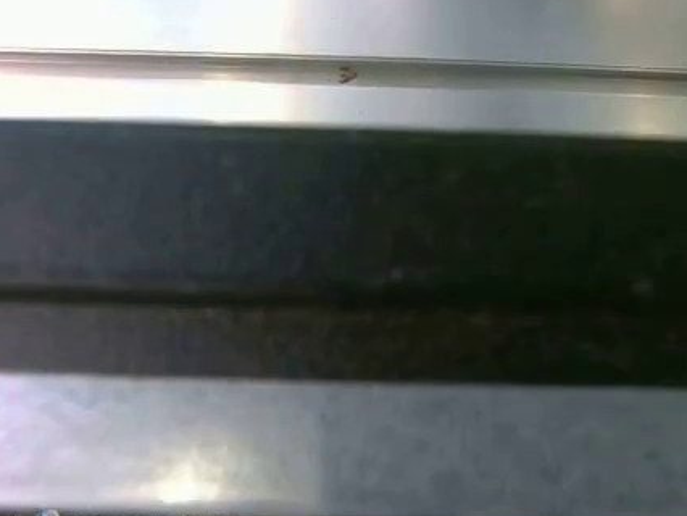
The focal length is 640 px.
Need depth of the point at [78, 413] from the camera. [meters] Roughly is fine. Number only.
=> 0.12
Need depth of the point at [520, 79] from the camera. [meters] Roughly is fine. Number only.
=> 0.21
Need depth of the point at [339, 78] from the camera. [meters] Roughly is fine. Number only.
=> 0.22
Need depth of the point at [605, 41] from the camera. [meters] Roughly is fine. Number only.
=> 0.21
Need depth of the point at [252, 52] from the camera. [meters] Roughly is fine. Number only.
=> 0.22
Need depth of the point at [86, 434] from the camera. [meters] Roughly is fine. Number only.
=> 0.12
